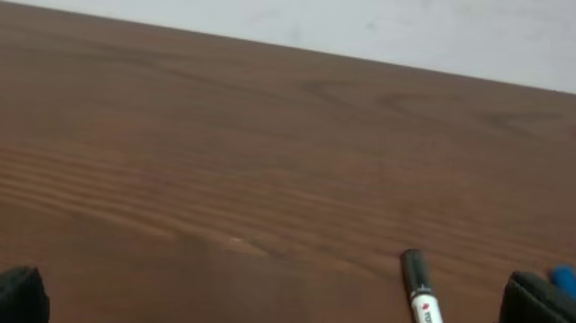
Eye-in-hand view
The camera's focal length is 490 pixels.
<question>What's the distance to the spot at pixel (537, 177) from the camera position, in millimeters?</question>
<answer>~451 millimeters</answer>
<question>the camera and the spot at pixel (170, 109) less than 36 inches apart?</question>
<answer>Yep</answer>
